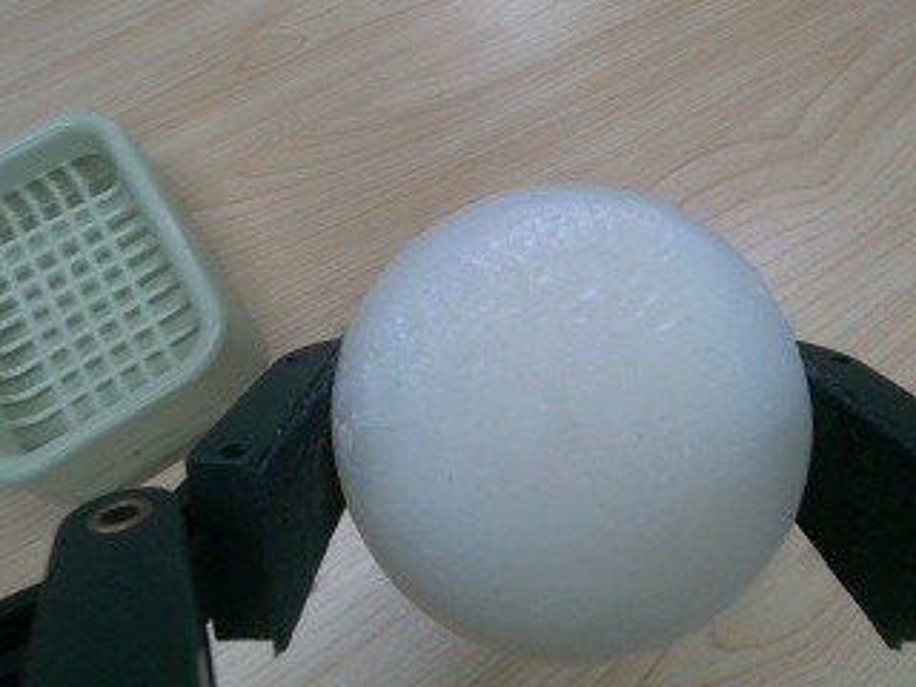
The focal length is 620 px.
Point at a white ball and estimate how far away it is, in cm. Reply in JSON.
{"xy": [573, 416], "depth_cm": 7.1}
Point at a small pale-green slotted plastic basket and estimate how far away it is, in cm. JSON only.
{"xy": [90, 342], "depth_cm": 20.4}
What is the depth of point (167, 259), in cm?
21.3
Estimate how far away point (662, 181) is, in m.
0.242
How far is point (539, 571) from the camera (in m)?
0.071
